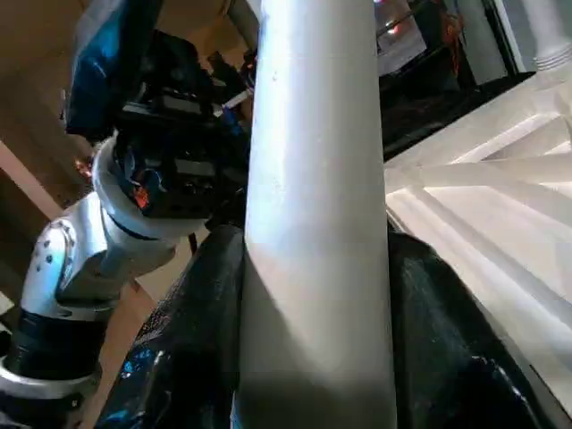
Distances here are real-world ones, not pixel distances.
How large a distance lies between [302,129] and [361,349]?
0.06m

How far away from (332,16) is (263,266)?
79 mm

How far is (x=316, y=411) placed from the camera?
0.08m

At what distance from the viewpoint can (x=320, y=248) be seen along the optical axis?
91 mm

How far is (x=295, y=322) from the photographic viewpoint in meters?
0.09

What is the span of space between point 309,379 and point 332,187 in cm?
4.9

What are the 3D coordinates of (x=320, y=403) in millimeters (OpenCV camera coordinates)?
(8, 44, 83)

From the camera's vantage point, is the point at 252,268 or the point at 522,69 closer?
the point at 252,268

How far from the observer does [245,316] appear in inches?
3.66

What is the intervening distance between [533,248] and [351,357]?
256 millimetres

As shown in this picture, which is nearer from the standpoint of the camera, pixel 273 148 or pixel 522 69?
pixel 273 148

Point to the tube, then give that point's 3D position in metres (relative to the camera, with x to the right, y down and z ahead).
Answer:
[312, 222], at (0.007, 0.001, 0.093)

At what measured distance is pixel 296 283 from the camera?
9.0 centimetres

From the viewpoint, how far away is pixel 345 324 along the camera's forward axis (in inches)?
3.43

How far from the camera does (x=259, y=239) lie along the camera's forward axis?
3.80 inches

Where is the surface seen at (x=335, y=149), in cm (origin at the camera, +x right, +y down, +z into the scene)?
(1.4, -1.9, 9.8)

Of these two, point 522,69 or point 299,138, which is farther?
point 522,69

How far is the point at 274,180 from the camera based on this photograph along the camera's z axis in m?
0.10
